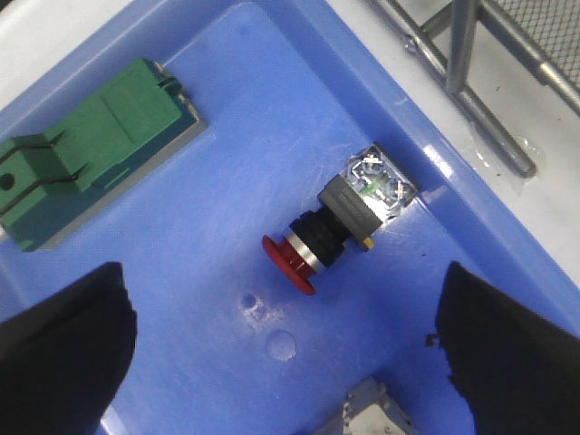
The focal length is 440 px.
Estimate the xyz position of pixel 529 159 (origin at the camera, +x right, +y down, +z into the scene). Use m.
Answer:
(0.124, -0.019, 0.232)

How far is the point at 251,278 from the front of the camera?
24.7 cm

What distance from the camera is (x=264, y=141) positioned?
0.835 feet

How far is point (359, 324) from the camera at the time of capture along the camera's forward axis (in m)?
0.24

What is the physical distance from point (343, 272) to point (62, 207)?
0.498 feet

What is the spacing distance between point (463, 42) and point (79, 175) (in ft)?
0.64

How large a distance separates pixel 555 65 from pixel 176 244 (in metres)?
0.20

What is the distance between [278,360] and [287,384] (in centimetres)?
1.3

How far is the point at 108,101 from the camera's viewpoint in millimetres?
235

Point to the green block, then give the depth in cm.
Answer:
[91,164], 23.2 cm

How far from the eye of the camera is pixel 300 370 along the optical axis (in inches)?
9.34

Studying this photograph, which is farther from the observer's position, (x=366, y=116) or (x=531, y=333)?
(x=366, y=116)

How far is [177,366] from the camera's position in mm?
248

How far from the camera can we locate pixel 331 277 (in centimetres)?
24.1

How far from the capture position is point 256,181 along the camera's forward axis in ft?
0.83

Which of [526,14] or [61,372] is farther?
[526,14]

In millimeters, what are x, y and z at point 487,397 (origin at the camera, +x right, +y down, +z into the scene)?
(37, 37, 84)

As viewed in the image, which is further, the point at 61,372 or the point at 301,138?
the point at 301,138
